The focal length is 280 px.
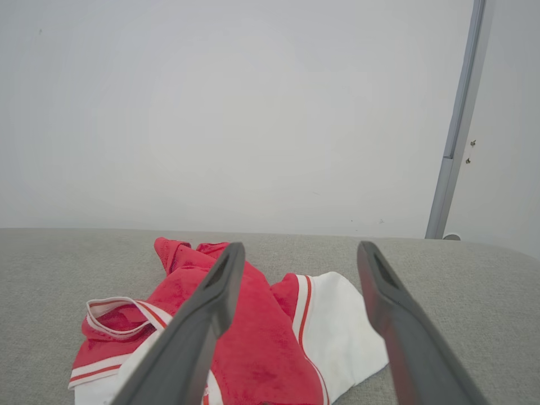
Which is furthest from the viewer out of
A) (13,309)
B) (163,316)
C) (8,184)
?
(8,184)

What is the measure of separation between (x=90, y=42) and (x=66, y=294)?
44.4cm

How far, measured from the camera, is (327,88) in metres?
0.511

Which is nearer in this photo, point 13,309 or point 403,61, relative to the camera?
point 13,309

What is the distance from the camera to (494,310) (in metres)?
0.275

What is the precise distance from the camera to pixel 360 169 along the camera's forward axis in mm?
564

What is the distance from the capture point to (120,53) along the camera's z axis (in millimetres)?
522

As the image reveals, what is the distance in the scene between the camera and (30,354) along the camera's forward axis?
0.881 feet

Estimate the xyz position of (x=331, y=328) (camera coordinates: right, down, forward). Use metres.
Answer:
(0.054, 0.113, 0.244)

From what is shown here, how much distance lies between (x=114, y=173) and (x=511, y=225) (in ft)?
3.002

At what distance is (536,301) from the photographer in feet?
0.937

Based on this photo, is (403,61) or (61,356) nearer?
(61,356)

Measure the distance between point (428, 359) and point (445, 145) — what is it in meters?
0.580

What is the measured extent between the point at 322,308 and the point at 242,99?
423 millimetres

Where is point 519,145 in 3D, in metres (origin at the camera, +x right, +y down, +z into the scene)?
(0.526, -0.120, 0.534)

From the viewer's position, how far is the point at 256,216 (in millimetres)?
639

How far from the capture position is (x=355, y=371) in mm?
227

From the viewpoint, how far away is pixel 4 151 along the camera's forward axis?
63.9cm

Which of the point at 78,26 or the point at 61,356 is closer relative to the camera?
the point at 61,356

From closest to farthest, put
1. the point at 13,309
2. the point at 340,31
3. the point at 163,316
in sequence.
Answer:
the point at 163,316
the point at 13,309
the point at 340,31

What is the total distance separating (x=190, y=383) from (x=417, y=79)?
1.894 feet

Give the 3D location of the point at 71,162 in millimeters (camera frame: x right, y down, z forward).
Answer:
(-429, -87, 632)

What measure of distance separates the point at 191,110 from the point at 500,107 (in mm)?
613
